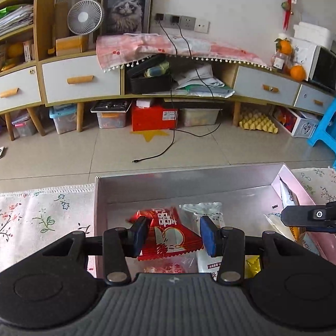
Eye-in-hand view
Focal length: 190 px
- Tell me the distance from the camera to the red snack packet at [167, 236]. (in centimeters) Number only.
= 13.5
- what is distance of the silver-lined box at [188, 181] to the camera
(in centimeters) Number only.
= 22.1
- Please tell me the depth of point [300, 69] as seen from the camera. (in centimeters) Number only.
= 83.9
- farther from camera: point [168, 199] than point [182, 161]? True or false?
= false
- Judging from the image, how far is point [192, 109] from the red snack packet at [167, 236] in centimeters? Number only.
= 90.4
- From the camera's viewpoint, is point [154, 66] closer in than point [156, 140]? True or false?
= true
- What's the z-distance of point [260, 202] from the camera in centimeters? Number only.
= 24.3
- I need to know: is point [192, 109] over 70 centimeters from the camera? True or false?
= true
